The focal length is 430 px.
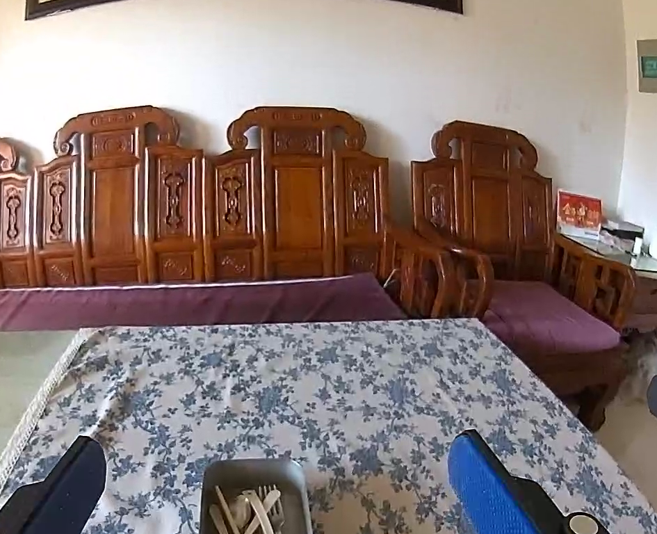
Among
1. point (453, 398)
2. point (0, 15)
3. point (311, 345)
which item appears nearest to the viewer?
point (453, 398)

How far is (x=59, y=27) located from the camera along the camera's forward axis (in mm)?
1296

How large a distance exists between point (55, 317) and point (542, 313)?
1.64 m

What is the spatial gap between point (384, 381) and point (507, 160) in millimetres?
1357

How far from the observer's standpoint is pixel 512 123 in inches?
67.97

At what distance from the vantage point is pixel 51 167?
1419 millimetres

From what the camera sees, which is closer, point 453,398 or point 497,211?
point 453,398

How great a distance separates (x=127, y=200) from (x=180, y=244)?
10.77 inches

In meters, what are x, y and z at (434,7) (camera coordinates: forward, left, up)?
(1.524, -0.471, 1.093)

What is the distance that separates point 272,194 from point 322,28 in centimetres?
70.6

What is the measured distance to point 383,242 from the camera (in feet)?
5.43

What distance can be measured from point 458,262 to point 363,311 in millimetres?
337

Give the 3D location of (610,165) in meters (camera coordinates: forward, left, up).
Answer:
(1.853, -1.491, 0.569)

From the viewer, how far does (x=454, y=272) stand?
112.4cm

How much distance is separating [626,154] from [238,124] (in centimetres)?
196.8

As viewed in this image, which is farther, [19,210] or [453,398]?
[19,210]

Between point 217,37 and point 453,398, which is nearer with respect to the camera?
point 453,398

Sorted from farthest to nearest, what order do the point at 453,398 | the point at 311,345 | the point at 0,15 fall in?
the point at 0,15 > the point at 311,345 > the point at 453,398

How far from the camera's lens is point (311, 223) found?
161.0 centimetres

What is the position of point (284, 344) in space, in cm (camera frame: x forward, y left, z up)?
(89.0, 9.3, -16.4)

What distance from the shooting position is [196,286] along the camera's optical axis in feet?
4.90

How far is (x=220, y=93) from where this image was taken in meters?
1.52

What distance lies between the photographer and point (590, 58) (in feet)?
5.57
